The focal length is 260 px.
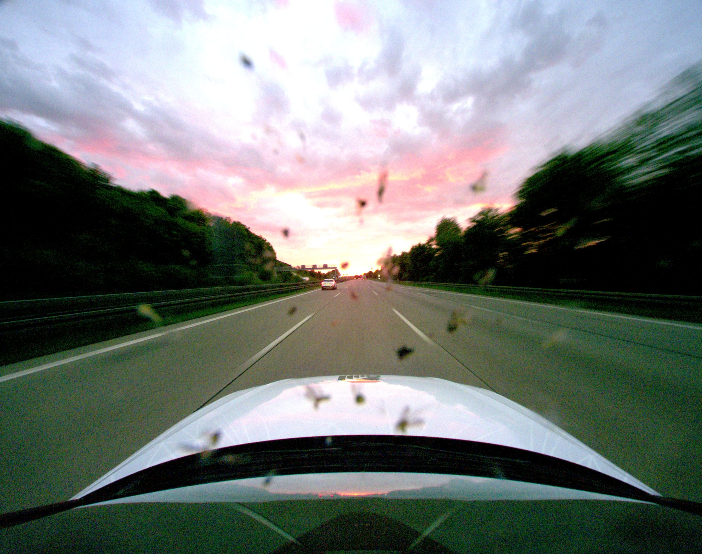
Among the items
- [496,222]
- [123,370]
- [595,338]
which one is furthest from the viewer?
[496,222]

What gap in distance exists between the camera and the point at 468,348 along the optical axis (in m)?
5.50

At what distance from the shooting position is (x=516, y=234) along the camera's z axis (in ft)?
76.5

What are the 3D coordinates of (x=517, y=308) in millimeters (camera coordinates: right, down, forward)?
(7338, 1487, 11957)

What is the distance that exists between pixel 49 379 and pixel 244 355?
287 cm

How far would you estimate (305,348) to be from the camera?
5.80 meters

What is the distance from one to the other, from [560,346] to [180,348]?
8.34 meters

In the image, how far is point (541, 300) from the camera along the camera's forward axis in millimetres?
14552

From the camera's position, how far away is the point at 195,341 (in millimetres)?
6682

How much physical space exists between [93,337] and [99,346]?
3.02ft

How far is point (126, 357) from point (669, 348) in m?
11.1

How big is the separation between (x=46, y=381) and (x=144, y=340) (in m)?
2.95

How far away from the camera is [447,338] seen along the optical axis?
6.49 meters

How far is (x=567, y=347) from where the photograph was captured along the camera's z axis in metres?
5.46

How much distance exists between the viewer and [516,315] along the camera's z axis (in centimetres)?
999

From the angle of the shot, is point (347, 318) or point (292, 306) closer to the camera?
point (347, 318)

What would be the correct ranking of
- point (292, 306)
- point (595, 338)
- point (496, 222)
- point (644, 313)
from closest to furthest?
1. point (595, 338)
2. point (644, 313)
3. point (292, 306)
4. point (496, 222)

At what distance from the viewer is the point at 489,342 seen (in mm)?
6009

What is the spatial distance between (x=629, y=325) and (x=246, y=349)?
10.4 metres

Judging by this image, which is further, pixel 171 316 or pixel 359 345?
pixel 171 316

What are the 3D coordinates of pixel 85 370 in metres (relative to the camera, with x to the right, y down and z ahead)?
(-4.79, 1.66, 4.65)

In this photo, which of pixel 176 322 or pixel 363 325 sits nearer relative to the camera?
pixel 363 325

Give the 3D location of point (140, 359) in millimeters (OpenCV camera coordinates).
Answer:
(-4220, 1636, 5153)
